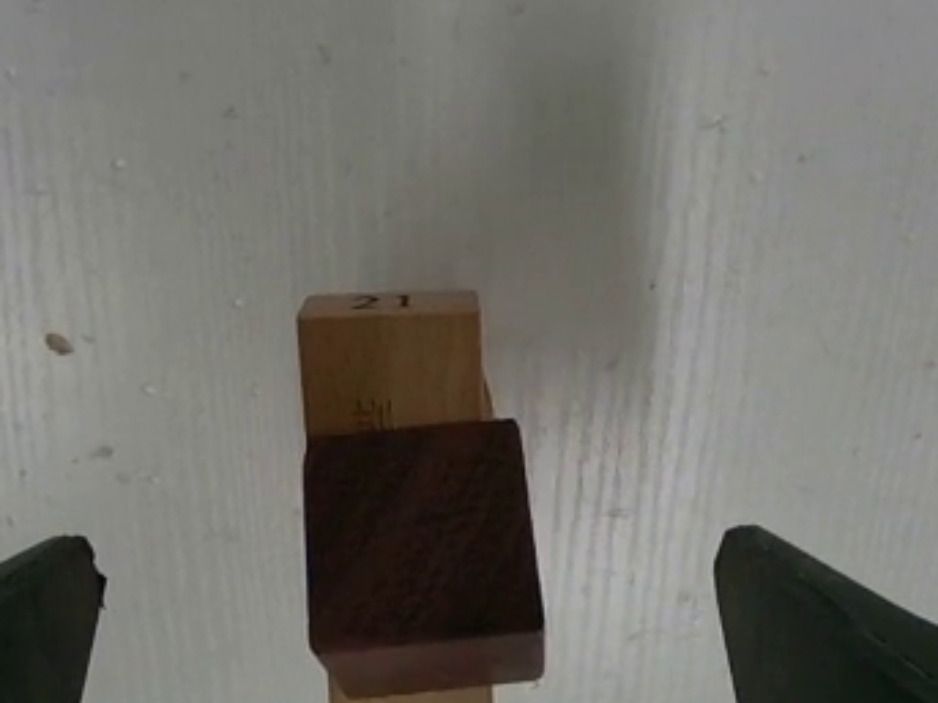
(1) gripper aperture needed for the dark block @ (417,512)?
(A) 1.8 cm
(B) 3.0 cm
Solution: (B)
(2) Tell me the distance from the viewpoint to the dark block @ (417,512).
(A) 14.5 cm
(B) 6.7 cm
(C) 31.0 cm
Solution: (A)
